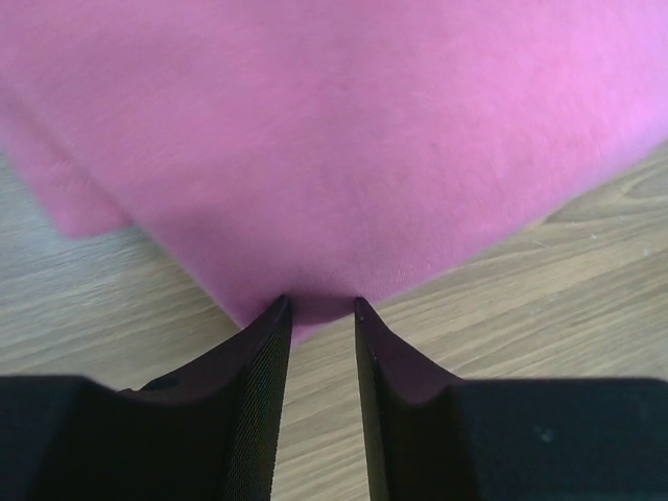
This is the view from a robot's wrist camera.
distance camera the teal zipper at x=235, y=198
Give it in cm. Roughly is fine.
Teal zipper not found.
What's the spatial distance between the point at x=221, y=136 and the point at x=470, y=48? Give it in cm. Roughly is fine.
8 cm.
